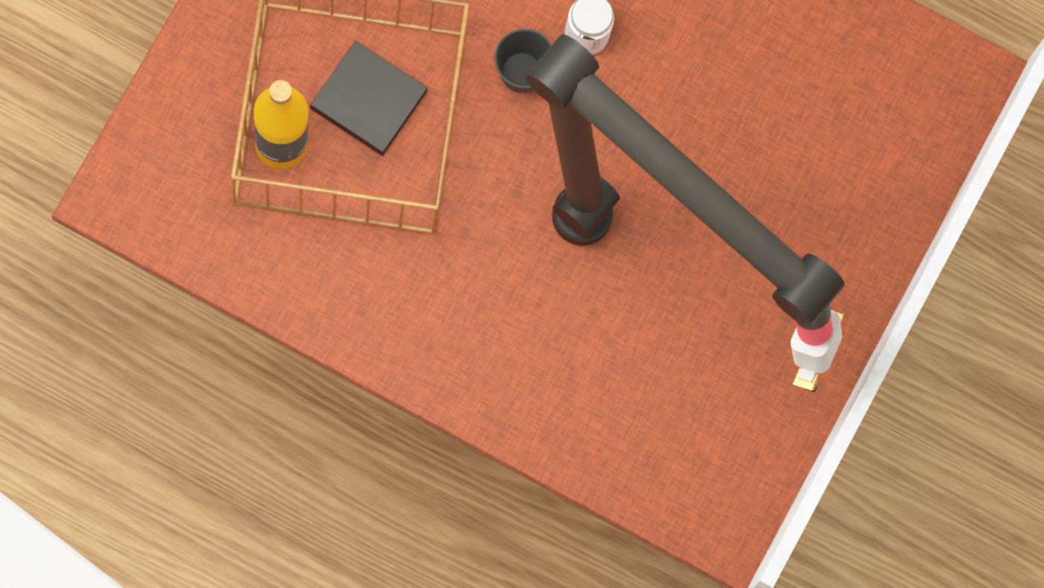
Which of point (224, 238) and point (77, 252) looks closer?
point (224, 238)

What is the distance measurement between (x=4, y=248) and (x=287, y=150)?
103.6 centimetres

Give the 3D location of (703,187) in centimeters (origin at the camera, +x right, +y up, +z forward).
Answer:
(23.6, 13.8, 496.4)

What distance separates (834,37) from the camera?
558.3cm

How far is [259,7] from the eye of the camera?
17.643 ft

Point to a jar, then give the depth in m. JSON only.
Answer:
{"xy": [590, 24], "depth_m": 5.453}

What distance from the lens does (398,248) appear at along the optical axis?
5.483 m

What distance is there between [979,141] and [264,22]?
105.5cm

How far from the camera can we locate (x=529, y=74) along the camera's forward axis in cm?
491.2

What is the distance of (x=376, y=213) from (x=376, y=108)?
15.0 cm

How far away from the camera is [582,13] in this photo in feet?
17.897

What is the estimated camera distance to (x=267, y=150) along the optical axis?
5.408 meters

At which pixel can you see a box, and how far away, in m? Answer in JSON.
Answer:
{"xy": [368, 98], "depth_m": 5.497}

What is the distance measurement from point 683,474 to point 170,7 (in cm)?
144.3

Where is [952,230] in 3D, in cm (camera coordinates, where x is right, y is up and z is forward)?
(59.8, 8.9, 530.2)

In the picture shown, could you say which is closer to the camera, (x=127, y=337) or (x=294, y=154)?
(x=294, y=154)

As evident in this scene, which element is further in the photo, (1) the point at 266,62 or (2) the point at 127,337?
(2) the point at 127,337

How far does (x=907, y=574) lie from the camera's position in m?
6.254

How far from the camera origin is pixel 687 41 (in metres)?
5.570
